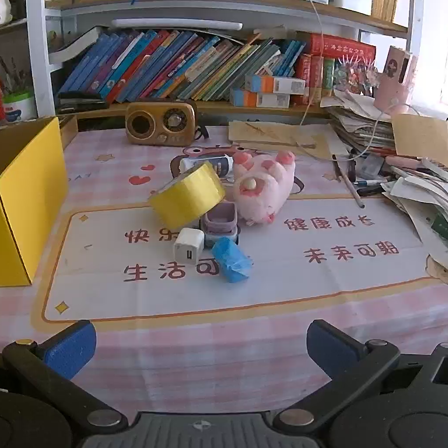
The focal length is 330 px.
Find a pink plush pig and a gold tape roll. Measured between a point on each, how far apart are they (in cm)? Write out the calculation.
Pink plush pig: at (264, 179), depth ≈ 36.6 cm
Gold tape roll: at (184, 199), depth ≈ 33.4 cm
Offset across the image ≈ 9.4 cm
Depth offset = 36.6 - 33.4 = 3.2 cm
Distance = √(offset across the image² + depth offset²) = √(9.4² + 3.2²) = 9.9 cm
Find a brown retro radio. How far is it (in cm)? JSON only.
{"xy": [152, 122], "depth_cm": 57.8}
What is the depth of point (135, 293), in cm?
30.3
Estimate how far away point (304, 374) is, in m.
0.30
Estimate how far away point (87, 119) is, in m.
0.73
